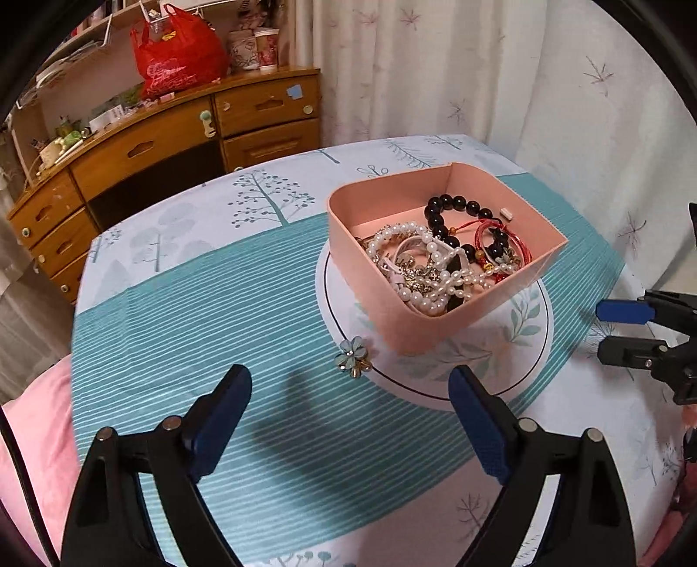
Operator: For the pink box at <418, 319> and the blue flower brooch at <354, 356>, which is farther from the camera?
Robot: The blue flower brooch
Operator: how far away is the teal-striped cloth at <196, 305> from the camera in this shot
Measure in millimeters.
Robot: ~180 millimeters
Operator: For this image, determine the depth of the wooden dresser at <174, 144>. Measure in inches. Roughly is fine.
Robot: ~22 inches
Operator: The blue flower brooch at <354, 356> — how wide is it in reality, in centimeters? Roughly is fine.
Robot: ~2 centimeters
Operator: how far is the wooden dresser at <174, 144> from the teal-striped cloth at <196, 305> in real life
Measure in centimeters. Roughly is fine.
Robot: ~71 centimeters
